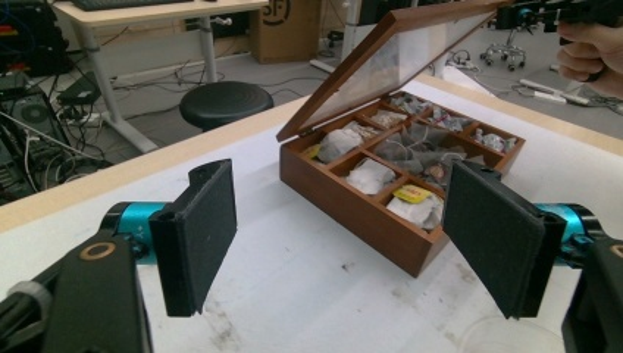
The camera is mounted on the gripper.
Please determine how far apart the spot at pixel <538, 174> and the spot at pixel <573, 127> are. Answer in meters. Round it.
That's roughly 0.27 m.
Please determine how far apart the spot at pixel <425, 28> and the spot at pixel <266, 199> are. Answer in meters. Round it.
That's roughly 0.24 m.
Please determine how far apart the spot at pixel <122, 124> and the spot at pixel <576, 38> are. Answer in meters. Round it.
That's roughly 1.75 m.
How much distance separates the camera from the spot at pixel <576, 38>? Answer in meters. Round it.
I'd say 0.33 m.
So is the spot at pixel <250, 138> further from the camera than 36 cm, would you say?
yes
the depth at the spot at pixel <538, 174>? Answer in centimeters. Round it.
Looks like 44 cm.
